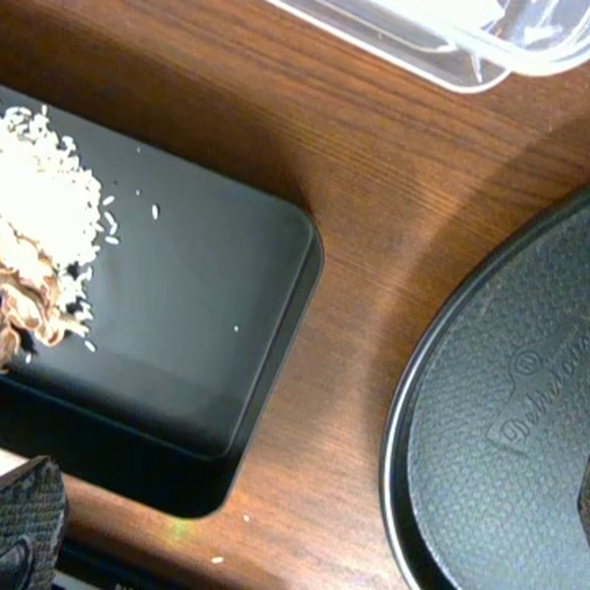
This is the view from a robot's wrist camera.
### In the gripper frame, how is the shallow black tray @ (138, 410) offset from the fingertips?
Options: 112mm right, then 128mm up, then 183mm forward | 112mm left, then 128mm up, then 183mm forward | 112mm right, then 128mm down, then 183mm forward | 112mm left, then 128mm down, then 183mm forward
112mm left, then 128mm down, then 183mm forward

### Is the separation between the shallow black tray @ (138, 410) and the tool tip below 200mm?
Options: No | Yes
No

